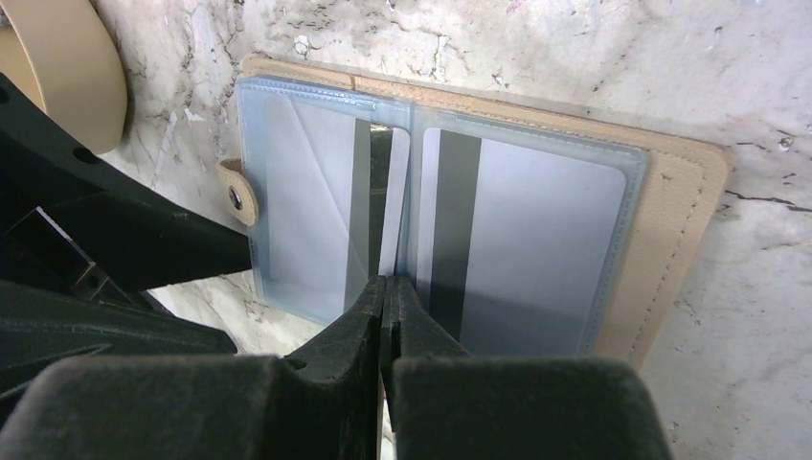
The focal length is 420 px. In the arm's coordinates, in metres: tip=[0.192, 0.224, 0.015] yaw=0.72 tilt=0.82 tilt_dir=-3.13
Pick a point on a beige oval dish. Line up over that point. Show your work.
Beige oval dish: at (60, 62)
Where the gripper would land: (401, 277)
Error right in the picture ≈ -0.195 m
Error up in the picture ≈ 0.074 m
Picture right, in the arm's axes = (cos(yaw), sin(yaw)) = (cos(0.72), sin(0.72)) = (0.752, 0.659)
Picture up, in the arm's axes = (-sin(yaw), cos(yaw)) = (-0.659, 0.752)
Move = error right * picture right + error up * picture up = -0.195 * (0.752, 0.659) + 0.074 * (-0.659, 0.752) = (-0.195, -0.073) m
New position = tip + move = (0.192, 0.224) + (-0.195, -0.073) = (-0.003, 0.151) m
Distance to move = sqrt((-0.195)^2 + (-0.073)^2) = 0.208 m
Lined up before moving (within 0.02 m)? 0.208 >= 0.02, so no
